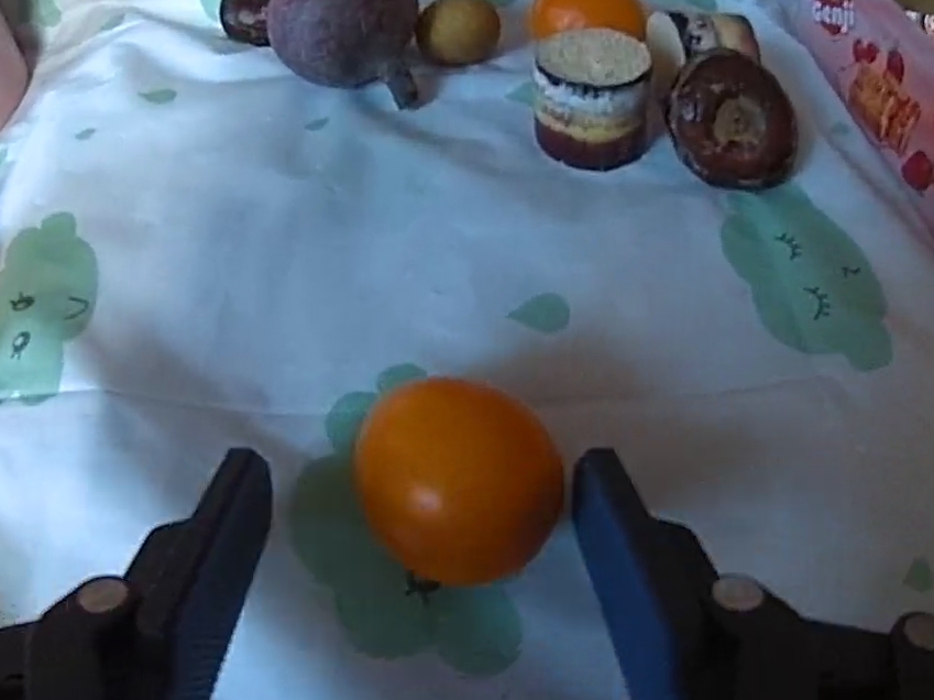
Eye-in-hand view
**If you slide a sheet of paper down over the printed photo from its top edge, which of the dark purple fruit at pixel (342, 15) or the orange at pixel (459, 477) gets hidden first?
(A) the orange (B) the dark purple fruit**
B

**Going from the top of the image toward the bottom, which do you get to later: the dark purple fruit at pixel (342, 15) or the orange at pixel (459, 477)?
(A) the dark purple fruit (B) the orange**
B

